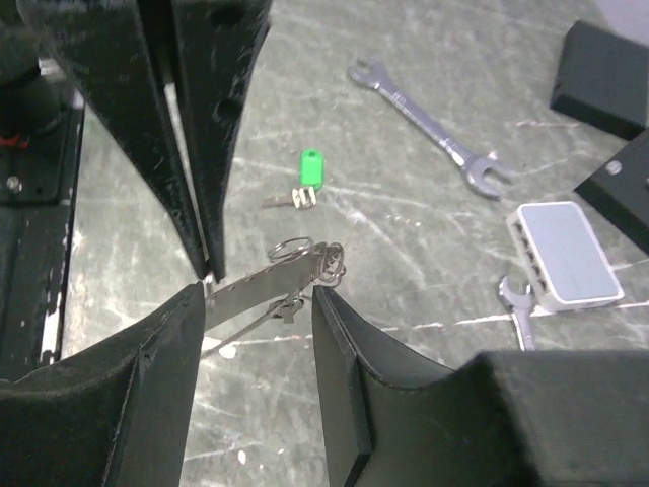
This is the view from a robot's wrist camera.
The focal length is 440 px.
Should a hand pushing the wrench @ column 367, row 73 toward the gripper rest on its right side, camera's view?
yes

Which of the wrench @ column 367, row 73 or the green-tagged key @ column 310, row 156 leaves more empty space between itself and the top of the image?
the green-tagged key

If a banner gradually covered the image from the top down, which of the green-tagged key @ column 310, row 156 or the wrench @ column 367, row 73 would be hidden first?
the wrench

